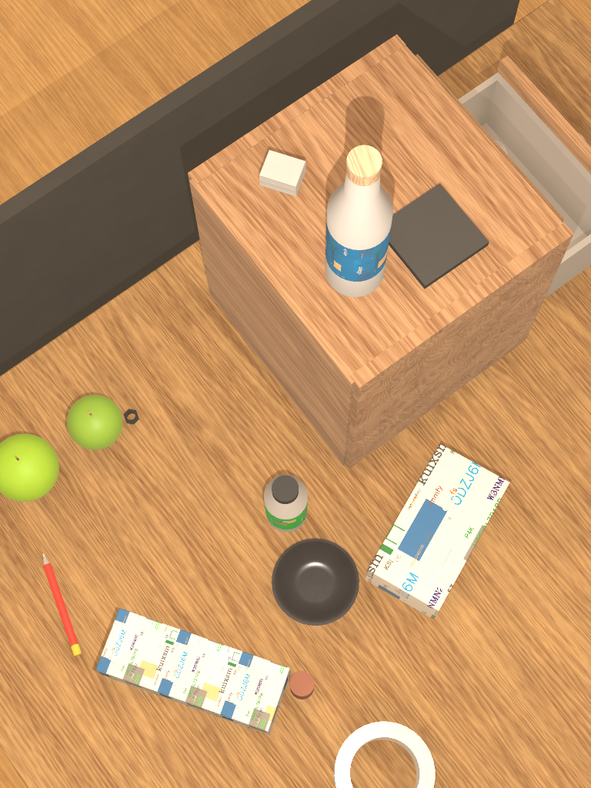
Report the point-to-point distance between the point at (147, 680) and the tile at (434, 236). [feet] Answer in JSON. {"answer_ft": 1.9}
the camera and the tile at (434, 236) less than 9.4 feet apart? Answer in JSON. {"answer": true}
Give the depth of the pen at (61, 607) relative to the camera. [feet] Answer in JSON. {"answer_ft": 5.1}
